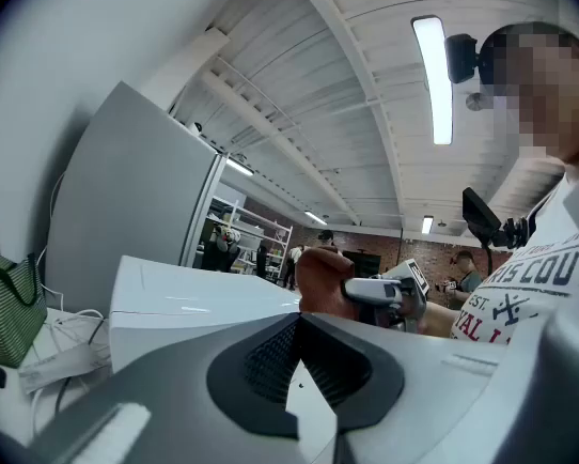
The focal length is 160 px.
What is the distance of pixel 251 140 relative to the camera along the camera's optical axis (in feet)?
8.902

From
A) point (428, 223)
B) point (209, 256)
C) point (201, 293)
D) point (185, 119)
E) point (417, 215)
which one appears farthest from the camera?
point (417, 215)

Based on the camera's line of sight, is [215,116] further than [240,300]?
Yes

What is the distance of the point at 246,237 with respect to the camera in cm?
422.3

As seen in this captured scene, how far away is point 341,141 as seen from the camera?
222.6 centimetres

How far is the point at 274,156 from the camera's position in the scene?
307.0cm

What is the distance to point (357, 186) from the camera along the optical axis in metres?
3.326

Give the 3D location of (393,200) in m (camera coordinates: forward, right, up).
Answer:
(3.305, 2.411, 0.751)

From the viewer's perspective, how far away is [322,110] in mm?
1765

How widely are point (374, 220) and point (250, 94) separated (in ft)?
13.551

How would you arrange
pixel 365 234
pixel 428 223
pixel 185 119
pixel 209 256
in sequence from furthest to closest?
pixel 365 234 → pixel 428 223 → pixel 185 119 → pixel 209 256

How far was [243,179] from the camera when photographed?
4.061 metres

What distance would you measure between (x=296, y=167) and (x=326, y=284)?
3384 millimetres

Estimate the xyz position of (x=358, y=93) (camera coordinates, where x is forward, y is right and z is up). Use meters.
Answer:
(1.370, 0.737, 1.532)

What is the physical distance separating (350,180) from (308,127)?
1.511m

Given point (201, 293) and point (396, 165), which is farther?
point (396, 165)

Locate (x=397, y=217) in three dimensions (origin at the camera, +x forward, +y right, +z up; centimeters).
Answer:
(388.7, 296.5, 41.5)

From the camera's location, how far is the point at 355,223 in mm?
4539

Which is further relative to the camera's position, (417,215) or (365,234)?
(365,234)

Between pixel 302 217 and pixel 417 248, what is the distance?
3348mm

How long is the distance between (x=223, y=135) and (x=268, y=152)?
91.9 centimetres

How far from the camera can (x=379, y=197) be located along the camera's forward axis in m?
3.428

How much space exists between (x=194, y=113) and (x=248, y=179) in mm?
2063
